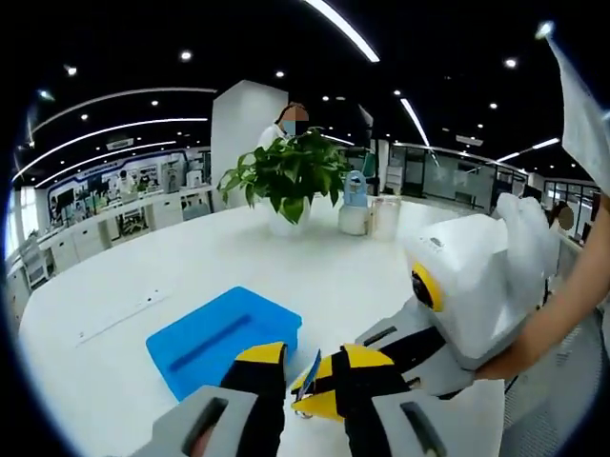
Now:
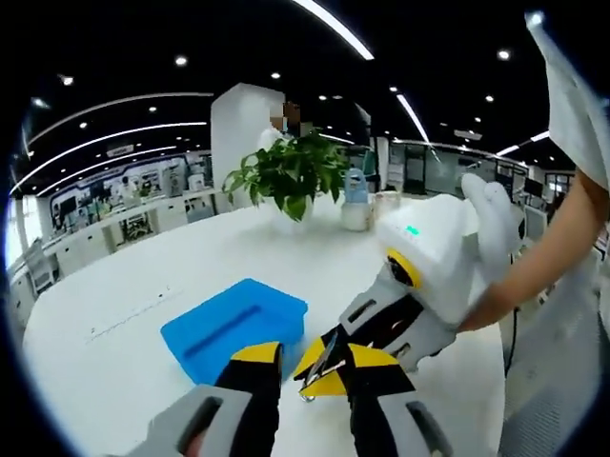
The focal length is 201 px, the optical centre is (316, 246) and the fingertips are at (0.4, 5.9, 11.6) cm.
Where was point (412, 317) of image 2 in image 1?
[431, 351]
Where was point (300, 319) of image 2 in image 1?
[294, 334]
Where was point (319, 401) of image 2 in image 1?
[315, 420]
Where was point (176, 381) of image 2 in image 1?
[161, 395]
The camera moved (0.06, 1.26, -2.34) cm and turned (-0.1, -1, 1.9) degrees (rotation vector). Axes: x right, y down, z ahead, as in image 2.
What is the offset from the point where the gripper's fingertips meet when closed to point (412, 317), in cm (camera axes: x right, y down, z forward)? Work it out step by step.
Match in image 1: (431, 351)
Lens distortion: too large to triangulate
Depth by eye ≈ 13.6 cm
Right of the camera ≈ 7.4 cm
Down from the camera ≈ 5.5 cm
From the fingertips = (right, down, depth) - fingertips = (7.4, 5.5, 13.6) - (0.4, 5.9, 11.6) = (7.0, -0.4, 2.0) cm
Between the fingers? no
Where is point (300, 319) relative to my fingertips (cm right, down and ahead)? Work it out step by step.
Match in image 1: (294, 334)
Lens distortion: too large to triangulate
Depth by eye ≈ 24.7 cm
Right of the camera ≈ -2.0 cm
Down from the camera ≈ 9.4 cm
From the fingertips = (right, down, depth) - fingertips = (-2.0, 9.4, 24.7) - (0.4, 5.9, 11.6) = (-2.4, 3.5, 13.1) cm
Between the fingers? no
